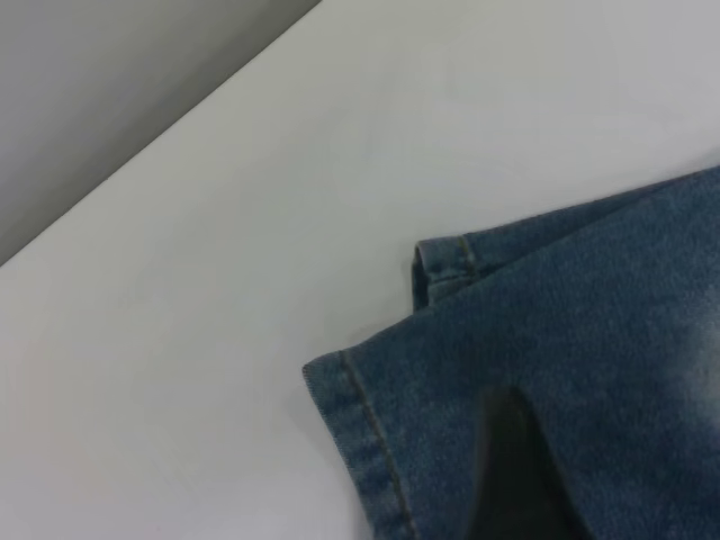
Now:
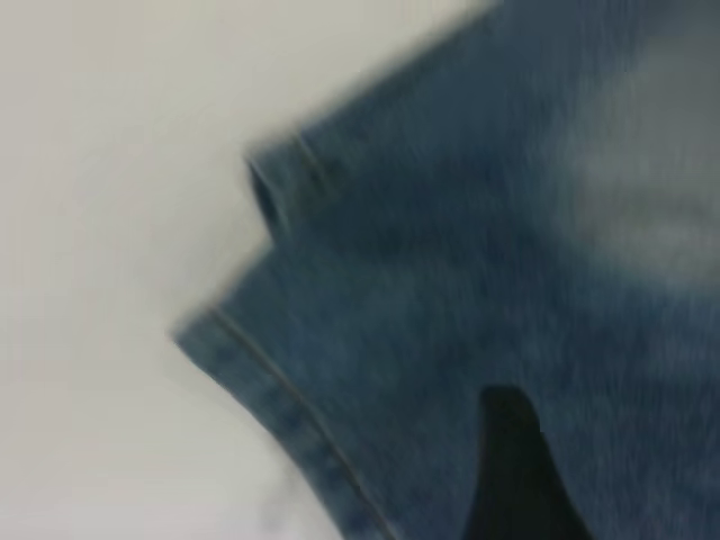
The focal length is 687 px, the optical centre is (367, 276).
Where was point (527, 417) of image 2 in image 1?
on the gripper
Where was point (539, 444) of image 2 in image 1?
on the gripper
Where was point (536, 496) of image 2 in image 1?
on the gripper
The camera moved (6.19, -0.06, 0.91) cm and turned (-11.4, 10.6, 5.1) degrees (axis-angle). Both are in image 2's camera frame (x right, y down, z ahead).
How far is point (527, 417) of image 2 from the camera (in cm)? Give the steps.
Same point in image 1: it moves with the camera, so can't triangulate
Estimated depth ≈ 10.9 cm
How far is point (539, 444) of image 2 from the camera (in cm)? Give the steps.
Same point in image 1: it moves with the camera, so can't triangulate
Estimated depth ≈ 10.4 cm
